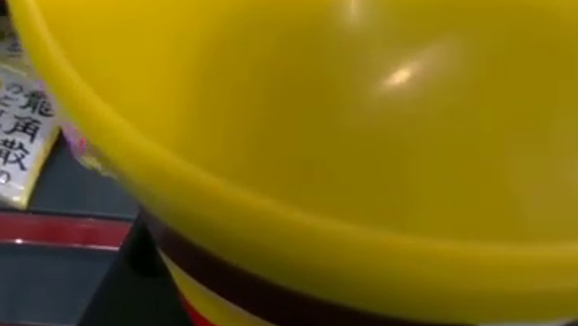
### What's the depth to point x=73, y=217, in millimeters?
631 millimeters

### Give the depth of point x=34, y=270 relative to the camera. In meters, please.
0.982 meters

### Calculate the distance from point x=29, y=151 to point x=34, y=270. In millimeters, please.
440 millimeters

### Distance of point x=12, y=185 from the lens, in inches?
24.3 inches

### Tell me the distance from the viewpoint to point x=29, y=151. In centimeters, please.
63.4 centimeters

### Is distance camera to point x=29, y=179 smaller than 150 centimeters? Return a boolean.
true

